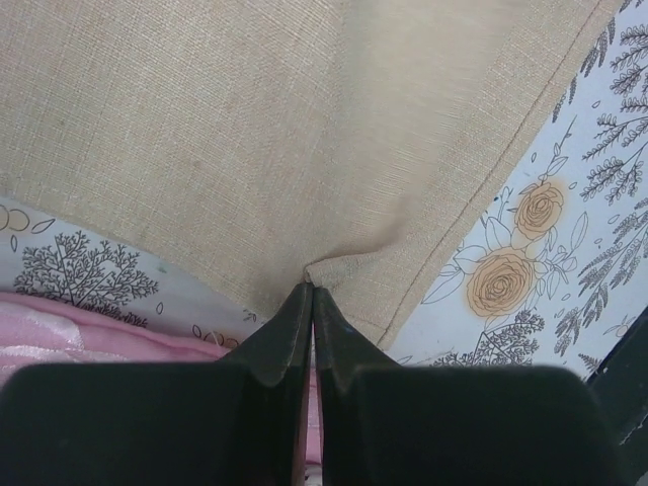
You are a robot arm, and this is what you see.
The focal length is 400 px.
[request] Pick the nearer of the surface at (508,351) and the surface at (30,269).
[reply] surface at (30,269)
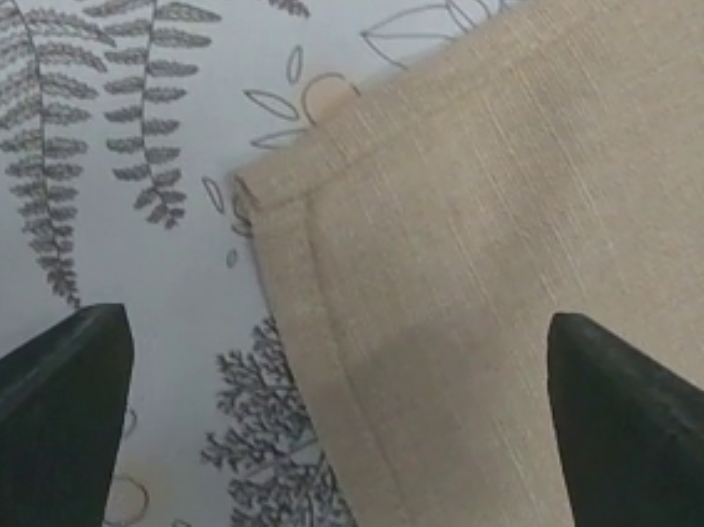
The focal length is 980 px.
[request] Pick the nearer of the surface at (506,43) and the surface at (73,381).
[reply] surface at (73,381)
